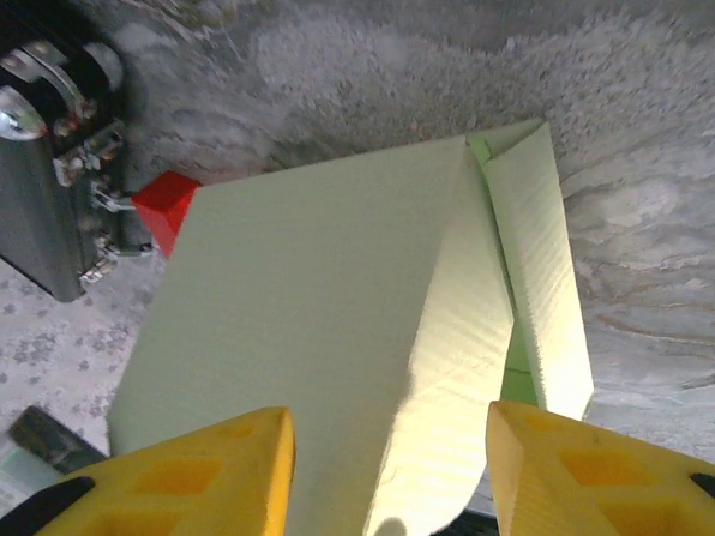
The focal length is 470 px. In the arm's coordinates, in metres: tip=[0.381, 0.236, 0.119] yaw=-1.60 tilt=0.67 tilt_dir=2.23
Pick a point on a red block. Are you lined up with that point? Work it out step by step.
Red block: at (163, 203)
Going straight down, the gripper lands at: (436, 349)
Offset right in the image ≈ -0.194 m
Offset up in the image ≈ -0.086 m (as if seen from straight overhead; perspective puts the point's pixel above the landing spot)
Image right, in the arm's axes = (cos(yaw), sin(yaw)) = (cos(-1.60), sin(-1.60)) = (-0.029, -1.000)
Image up, in the arm's axes = (-sin(yaw), cos(yaw)) = (1.000, -0.029)
Move = offset right · image right + offset up · image up = -0.194 · (-0.029, -1.000) + (-0.086) · (1.000, -0.029) = (-0.080, 0.196) m
Target = tip + move = (0.381, 0.236) + (-0.080, 0.196) = (0.301, 0.432) m
Distance to move = √((-0.080)² + 0.196²) = 0.212 m
Lined up (within 0.02 m)? 0.212 ≥ 0.02, so no
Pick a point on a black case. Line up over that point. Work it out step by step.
Black case: at (62, 205)
Going straight down, the gripper lands at: (436, 349)
Offset right in the image ≈ -0.244 m
Offset up in the image ≈ -0.085 m (as if seen from straight overhead; perspective puts the point's pixel above the landing spot)
Image right, in the arm's axes = (cos(yaw), sin(yaw)) = (cos(-1.60), sin(-1.60)) = (-0.029, -1.000)
Image up, in the arm's axes = (-sin(yaw), cos(yaw)) = (1.000, -0.029)
Move = offset right · image right + offset up · image up = -0.244 · (-0.029, -1.000) + (-0.085) · (1.000, -0.029) = (-0.078, 0.246) m
Target = tip + move = (0.381, 0.236) + (-0.078, 0.246) = (0.303, 0.482) m
Distance to move = √((-0.078)² + 0.246²) = 0.258 m
Lined up before the move (within 0.02 m)? 0.258 ≥ 0.02, so no
